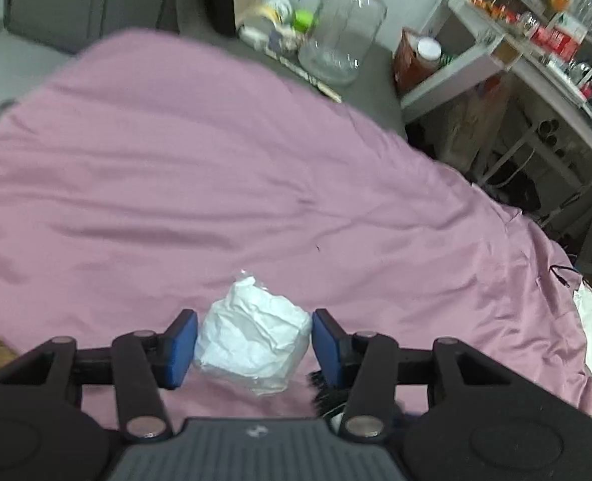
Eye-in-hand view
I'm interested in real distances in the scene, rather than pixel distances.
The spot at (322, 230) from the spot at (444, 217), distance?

193 millimeters

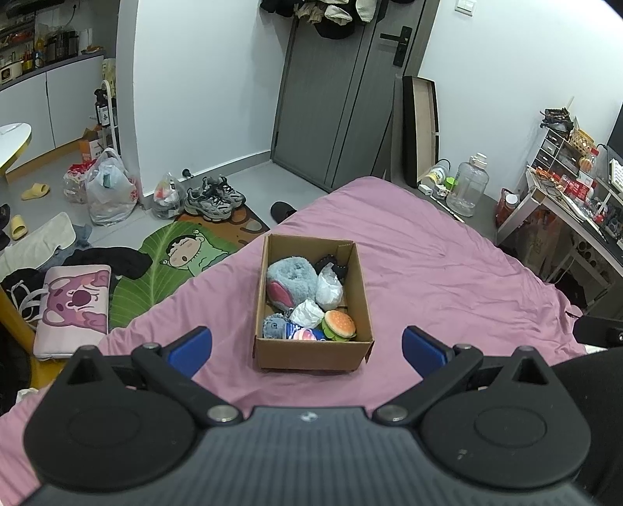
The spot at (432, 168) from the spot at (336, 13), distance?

811 millimeters

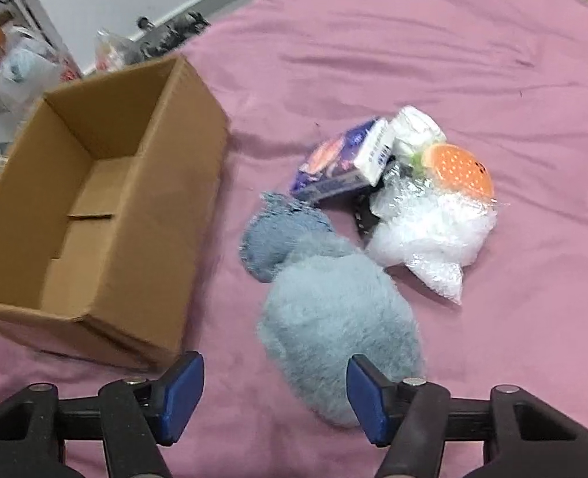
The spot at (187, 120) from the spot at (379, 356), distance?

199 millimeters

